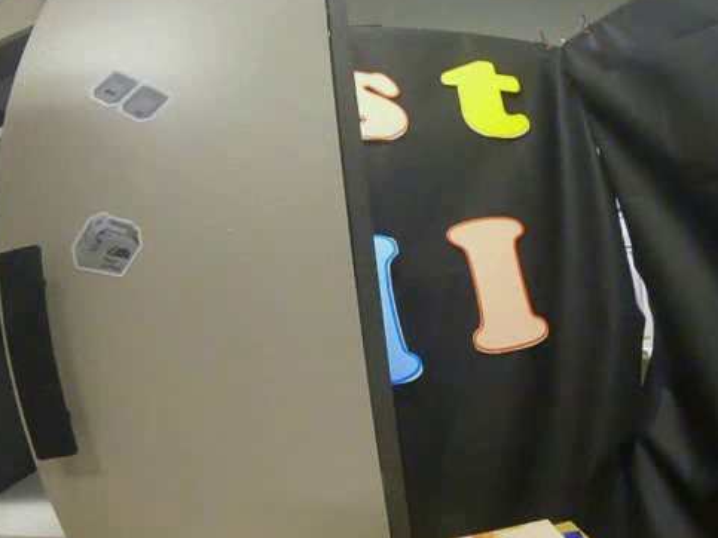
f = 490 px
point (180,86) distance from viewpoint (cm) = 30.4
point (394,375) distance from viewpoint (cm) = 78.1
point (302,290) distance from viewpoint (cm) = 30.9
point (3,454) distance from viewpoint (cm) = 43.1
